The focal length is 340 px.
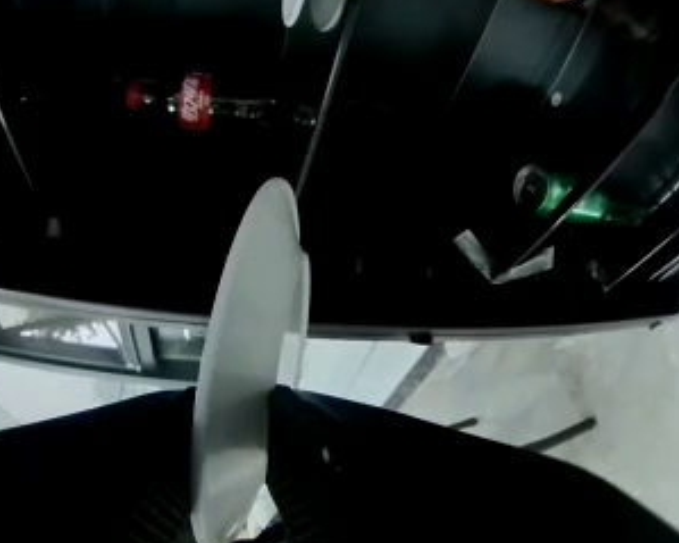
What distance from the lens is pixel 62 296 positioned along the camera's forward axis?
0.646 feet

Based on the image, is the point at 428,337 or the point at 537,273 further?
the point at 537,273

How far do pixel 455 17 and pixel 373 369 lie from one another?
927 mm

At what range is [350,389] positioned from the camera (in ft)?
3.77

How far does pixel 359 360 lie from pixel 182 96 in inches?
35.40

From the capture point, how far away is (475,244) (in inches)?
13.19

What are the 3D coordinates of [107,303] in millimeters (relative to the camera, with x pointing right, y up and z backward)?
(-162, -27, -209)

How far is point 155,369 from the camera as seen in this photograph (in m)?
1.27

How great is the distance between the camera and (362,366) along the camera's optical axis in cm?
105.3

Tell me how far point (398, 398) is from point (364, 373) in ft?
0.83

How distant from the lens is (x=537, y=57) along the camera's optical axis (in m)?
0.37

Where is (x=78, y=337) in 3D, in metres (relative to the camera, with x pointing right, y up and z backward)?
(-1.020, -0.302, -1.117)

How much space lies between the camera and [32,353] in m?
1.07

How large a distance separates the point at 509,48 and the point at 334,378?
3.261ft

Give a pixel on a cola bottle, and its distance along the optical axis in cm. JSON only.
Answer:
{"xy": [187, 101], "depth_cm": 27.4}

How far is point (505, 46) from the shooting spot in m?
0.35

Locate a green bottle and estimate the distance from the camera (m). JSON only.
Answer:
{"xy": [557, 191], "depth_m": 0.351}
